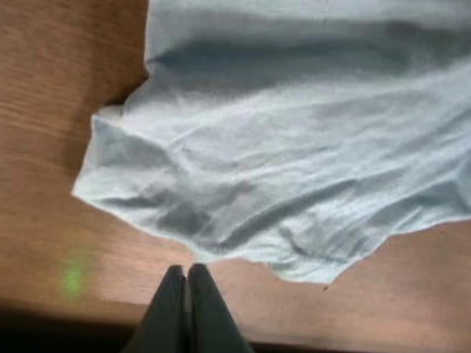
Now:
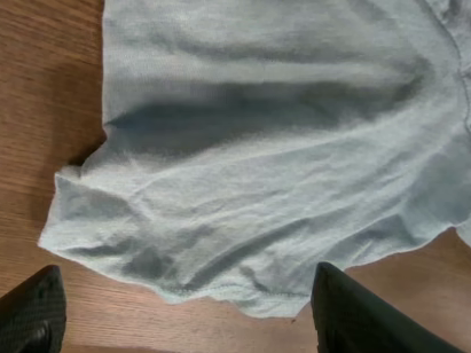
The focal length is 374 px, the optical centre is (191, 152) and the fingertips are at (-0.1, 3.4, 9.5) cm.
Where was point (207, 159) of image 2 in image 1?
[260, 103]
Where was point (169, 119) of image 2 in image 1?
[216, 58]
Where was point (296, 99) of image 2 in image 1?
[359, 40]
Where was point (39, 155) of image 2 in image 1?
[75, 96]
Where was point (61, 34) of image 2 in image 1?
out of view
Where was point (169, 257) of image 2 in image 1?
[205, 213]
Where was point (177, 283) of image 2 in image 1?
[212, 241]
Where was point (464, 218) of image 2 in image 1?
out of view
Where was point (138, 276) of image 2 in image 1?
[173, 231]
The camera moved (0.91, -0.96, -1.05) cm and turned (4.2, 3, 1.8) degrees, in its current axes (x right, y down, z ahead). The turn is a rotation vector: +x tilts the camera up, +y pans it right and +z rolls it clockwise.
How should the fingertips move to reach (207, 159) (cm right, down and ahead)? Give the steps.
Same point in image 1: (260, 103)
Lens distortion: small
Corrected for the turn = (260, 103) rotated by (-4.2, -3, -1.8) degrees = (238, 129)
Shift in x = 238 - 207 = 31 px
Pixels from centre = 238 - 191 = 47 px
Depth = (focal length · move right - pixels from centre · move ahead) / shift = (374 · 0.91 - 47 · (-1.05)) / 31 = (340.34 - (-49.35)) / 31 = 389.69 / 31 = 12.6 cm
Right of the camera = (x - centre x) · depth / focal length = (207 - 191) · 12.6 / 374 = 0.5 cm
Down from the camera = (y - centre y) · depth / focal length = (159 - 152) · 12.6 / 374 = 0.2 cm
Offset = (right, down, depth) - fingertips = (0.5, 0.2, 12.6) - (-0.1, 3.4, 9.5) = (0.6, -3.2, 3.1) cm
Would the fingertips close on that exact spot? no
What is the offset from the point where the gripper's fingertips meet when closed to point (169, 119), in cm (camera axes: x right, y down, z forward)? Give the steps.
Same point in image 1: (216, 58)
Lens distortion: small
Corrected for the turn = (216, 58) rotated by (-4.2, -3, -1.8) degrees = (194, 86)
Shift in y = 86 - 119 = -33 px
Pixels from centre = 86 - 152 = -66 px
Depth = (focal length · move down - pixels from centre · move ahead) / shift = (374 · (-0.96) - (-66) · (-1.05)) / (-33) = (-359.04 - 69.3) / (-33) = -428.34 / (-33) = 13.0 cm
Right of the camera = (x - centre x) · depth / focal length = (169 - 191) · 13.0 / 374 = -0.8 cm
Down from the camera = (y - centre y) · depth / focal length = (119 - 152) · 13.0 / 374 = -1.1 cm
Offset = (right, down, depth) - fingertips = (-0.8, -1.1, 13.0) - (-0.1, 3.4, 9.5) = (-0.7, -4.5, 3.5) cm
Would the fingertips close on that exact spot? no
